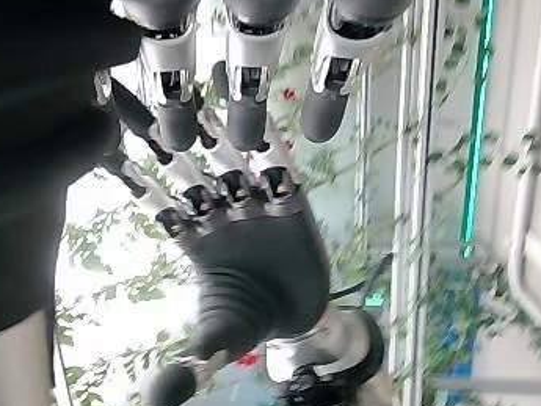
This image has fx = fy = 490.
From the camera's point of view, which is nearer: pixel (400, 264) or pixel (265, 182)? pixel (265, 182)
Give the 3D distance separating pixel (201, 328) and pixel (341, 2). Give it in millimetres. 167
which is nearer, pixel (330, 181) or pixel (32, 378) pixel (32, 378)
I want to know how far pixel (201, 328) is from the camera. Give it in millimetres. 239
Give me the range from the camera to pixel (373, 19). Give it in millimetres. 128
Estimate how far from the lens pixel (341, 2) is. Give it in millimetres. 117
